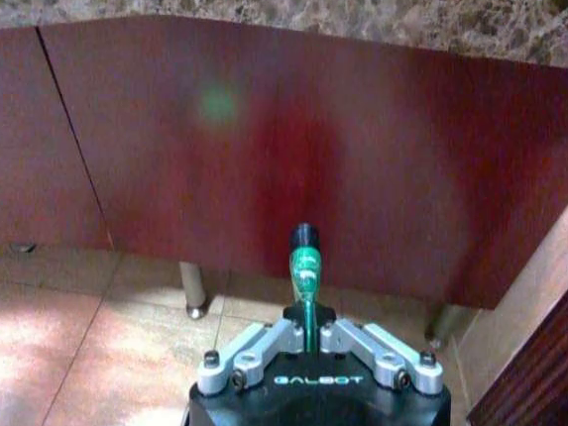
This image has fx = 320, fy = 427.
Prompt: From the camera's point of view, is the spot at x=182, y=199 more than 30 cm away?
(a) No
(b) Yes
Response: b

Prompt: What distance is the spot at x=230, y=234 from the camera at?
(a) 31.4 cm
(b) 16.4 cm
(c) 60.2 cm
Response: c

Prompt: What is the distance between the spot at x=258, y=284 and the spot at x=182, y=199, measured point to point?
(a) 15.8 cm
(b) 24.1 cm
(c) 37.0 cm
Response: c

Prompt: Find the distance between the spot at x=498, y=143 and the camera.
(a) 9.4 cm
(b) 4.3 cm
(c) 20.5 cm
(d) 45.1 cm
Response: d

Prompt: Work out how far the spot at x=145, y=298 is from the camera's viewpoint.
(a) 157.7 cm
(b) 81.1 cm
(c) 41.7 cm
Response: b

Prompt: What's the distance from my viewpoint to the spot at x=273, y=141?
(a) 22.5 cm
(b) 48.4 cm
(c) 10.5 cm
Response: b

